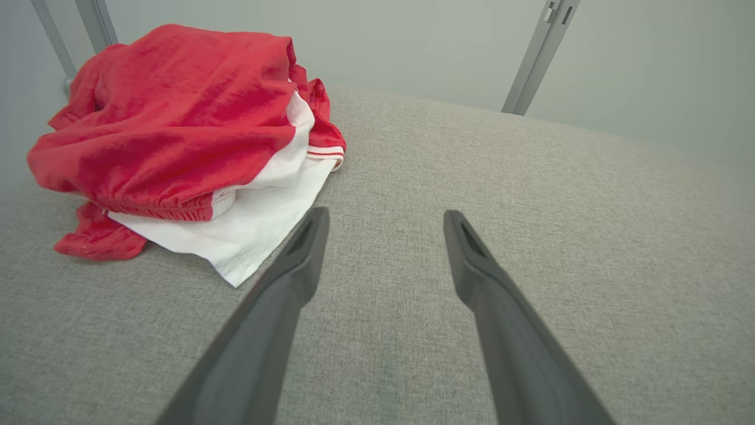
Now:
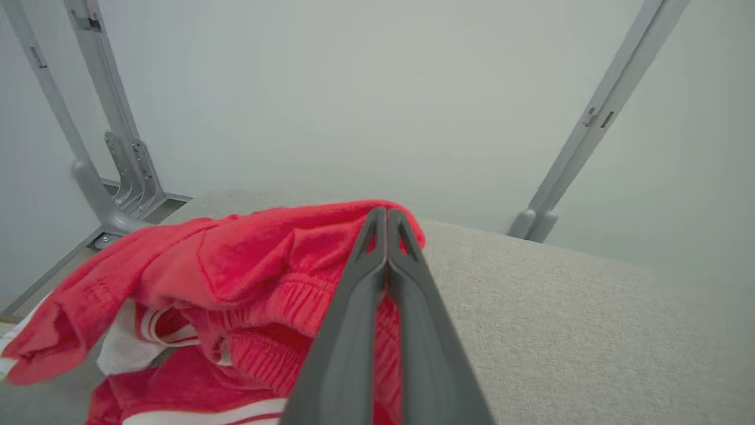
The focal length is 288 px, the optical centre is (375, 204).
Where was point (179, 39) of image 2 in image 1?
out of view
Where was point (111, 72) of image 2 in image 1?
out of view
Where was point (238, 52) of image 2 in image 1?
out of view
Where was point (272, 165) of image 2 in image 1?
hidden
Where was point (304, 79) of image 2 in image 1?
out of view
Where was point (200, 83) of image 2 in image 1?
out of view
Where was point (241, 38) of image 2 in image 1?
out of view
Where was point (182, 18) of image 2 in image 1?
out of view
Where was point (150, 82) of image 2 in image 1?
out of view
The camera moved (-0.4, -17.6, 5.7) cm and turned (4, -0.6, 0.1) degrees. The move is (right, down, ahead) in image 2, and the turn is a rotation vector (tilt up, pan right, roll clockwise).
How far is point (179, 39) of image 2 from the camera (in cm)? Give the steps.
Same point in image 1: out of view, so can't triangulate
Depth by eye ≈ 40.1 cm
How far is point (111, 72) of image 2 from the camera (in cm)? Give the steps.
Same point in image 1: out of view, so can't triangulate
Depth by eye ≈ 42.7 cm
